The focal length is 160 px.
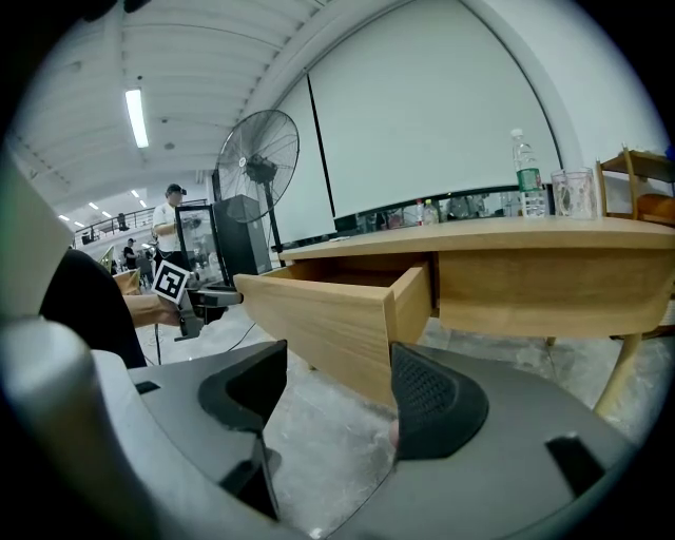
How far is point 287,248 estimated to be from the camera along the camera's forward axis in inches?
95.89

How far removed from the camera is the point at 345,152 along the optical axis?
3.979 feet

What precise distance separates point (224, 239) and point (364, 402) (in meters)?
1.736

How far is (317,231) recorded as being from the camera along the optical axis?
1.723 metres

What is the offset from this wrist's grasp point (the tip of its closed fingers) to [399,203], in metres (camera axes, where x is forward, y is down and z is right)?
(0.951, -0.513, 0.450)

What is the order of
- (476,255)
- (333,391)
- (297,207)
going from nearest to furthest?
(476,255) → (333,391) → (297,207)

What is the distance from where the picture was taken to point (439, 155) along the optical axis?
779 mm

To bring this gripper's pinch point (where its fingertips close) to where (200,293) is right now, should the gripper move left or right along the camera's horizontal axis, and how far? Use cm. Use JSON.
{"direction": "left", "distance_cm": 26.7}

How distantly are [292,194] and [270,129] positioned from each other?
1093 millimetres

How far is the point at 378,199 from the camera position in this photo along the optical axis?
1160 mm

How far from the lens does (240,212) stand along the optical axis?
3.139 ft

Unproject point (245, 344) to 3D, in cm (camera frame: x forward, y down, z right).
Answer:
(77.1, 43.4, -51.6)

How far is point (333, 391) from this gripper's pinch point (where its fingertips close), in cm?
48.7

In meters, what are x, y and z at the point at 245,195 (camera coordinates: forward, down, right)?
(0.932, -0.479, -0.617)

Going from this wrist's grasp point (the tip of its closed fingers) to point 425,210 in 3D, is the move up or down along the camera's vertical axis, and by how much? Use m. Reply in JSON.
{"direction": "up", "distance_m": 0.384}

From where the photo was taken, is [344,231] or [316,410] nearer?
[316,410]

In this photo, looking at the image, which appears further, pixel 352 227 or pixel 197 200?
pixel 197 200

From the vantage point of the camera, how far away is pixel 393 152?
96.0 centimetres

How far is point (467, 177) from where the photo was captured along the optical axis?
2.345 ft

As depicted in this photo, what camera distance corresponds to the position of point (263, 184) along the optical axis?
917 millimetres

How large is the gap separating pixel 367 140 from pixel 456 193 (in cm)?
77.8

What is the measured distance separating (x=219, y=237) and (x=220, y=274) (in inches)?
15.16

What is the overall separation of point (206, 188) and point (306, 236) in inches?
321.31

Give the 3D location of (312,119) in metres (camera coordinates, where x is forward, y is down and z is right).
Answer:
(1.319, -1.557, -0.260)

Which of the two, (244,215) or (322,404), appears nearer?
(322,404)

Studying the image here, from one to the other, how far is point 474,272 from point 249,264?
5.465 feet

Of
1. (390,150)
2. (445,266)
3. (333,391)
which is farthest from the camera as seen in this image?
(390,150)
